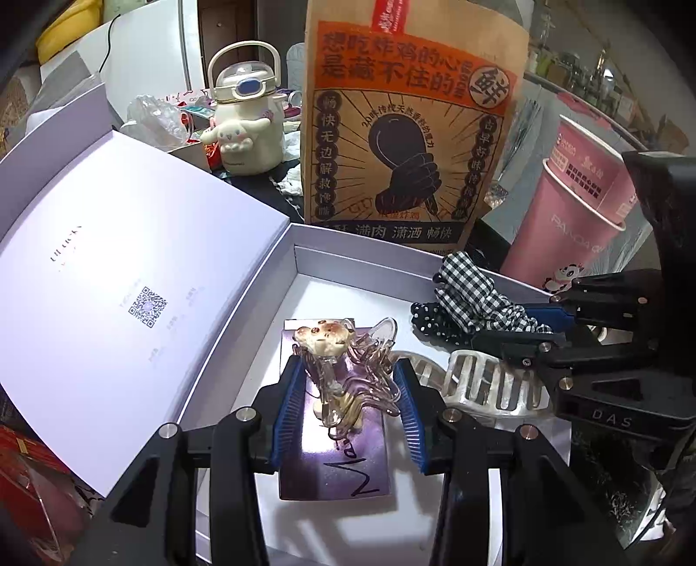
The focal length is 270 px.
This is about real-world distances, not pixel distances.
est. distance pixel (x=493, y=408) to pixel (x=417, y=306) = 9.7 centimetres
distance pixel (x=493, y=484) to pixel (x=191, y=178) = 31.5 centimetres
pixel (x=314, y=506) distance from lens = 12.7 centimetres
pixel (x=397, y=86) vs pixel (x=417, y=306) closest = pixel (x=397, y=86)
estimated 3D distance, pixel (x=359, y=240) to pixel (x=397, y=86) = 11.2 centimetres
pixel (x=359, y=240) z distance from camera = 18.9 centimetres
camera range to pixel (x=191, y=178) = 16.4 centimetres
